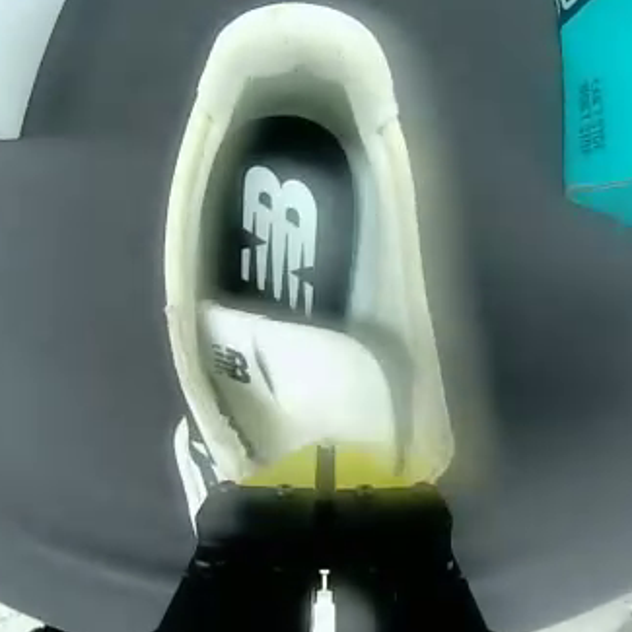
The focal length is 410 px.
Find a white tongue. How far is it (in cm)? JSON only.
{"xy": [298, 386], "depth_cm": 10.9}
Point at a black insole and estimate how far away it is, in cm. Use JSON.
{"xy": [280, 201], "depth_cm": 15.8}
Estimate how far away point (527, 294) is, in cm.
21.9
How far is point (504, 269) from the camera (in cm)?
21.5
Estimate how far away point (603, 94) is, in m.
0.174
